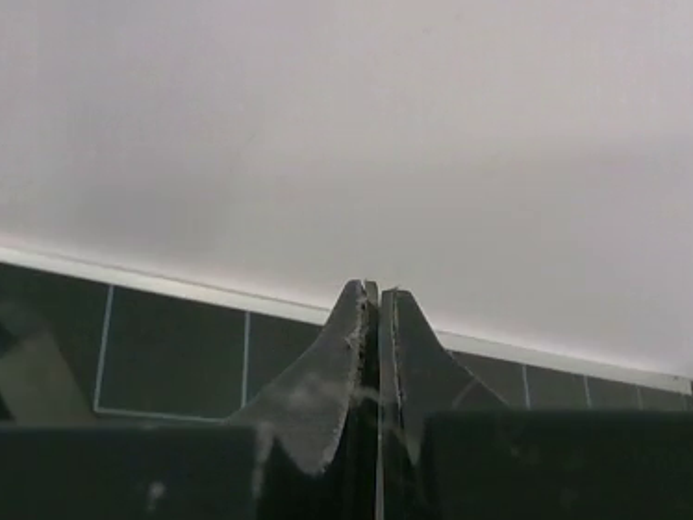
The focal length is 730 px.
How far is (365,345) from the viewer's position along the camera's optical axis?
0.350 feet

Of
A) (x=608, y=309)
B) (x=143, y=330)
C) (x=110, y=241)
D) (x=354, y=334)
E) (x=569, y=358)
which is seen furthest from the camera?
(x=569, y=358)

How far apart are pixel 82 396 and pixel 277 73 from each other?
26.3 cm

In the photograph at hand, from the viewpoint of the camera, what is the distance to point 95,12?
0.275 metres

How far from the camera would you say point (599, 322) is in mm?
674

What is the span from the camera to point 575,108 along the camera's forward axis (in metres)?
0.341

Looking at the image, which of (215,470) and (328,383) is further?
(328,383)

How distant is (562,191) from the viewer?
1.384 feet

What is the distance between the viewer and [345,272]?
526mm

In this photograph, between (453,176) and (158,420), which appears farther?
(158,420)

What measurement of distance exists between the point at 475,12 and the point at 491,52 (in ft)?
0.090

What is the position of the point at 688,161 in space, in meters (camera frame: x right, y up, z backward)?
(0.192, 0.055, -0.393)

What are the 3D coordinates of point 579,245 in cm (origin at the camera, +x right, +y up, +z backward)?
(16.2, 1.0, -49.9)

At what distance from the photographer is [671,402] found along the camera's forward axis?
884mm

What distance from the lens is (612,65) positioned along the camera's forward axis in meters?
0.311

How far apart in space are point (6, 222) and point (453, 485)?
1.478 feet

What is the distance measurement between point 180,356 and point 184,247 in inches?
3.38

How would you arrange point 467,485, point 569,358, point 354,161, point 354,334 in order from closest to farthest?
point 467,485 < point 354,334 < point 354,161 < point 569,358

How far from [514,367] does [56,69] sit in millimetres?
541

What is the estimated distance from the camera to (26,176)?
0.386 metres

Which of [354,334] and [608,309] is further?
[608,309]

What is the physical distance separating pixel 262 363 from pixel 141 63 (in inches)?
11.61

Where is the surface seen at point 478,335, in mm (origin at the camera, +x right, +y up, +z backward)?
(127, -72, -693)
